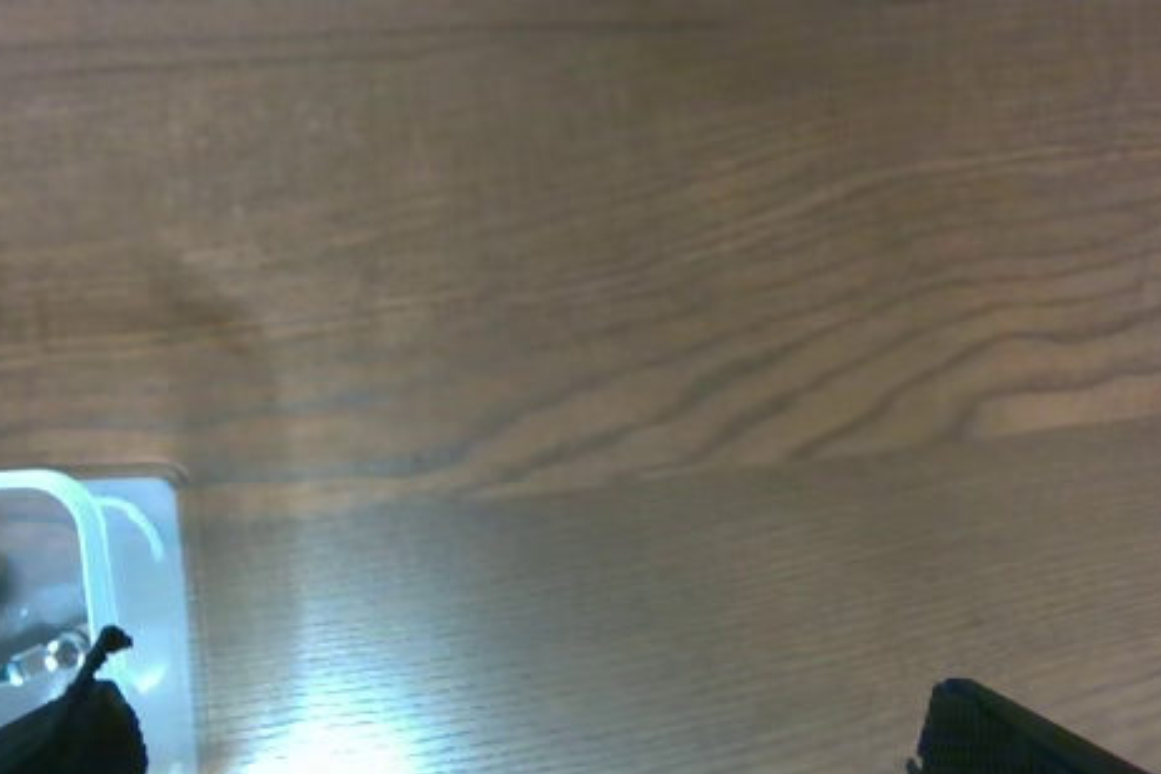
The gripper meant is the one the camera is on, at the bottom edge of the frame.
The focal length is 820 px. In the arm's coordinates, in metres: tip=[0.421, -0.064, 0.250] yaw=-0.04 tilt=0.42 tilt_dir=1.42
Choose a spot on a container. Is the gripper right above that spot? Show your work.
Container: pixel (69, 544)
Spot straight below the gripper: (495, 522)
Gap right in the image ≈ -0.183 m
Gap up in the image ≈ -0.010 m
Image right, in the arm's axes = (cos(yaw), sin(yaw)) = (cos(-0.04), sin(-0.04)) = (0.999, -0.040)
Image up, in the arm's axes = (-sin(yaw), cos(yaw)) = (0.040, 0.999)
Move = gap right × image right + gap up × image up = -0.183 × (0.999, -0.040) + (-0.010) × (0.040, 0.999) = (-0.183, -0.003) m
Goal = tip + move = (0.421, -0.064) + (-0.183, -0.003) = (0.238, -0.067) m
Length of the move = √((-0.183)² + (-0.003)²) = 0.183 m
Lined up (within 0.02 m)? 0.183 ≥ 0.02, so no
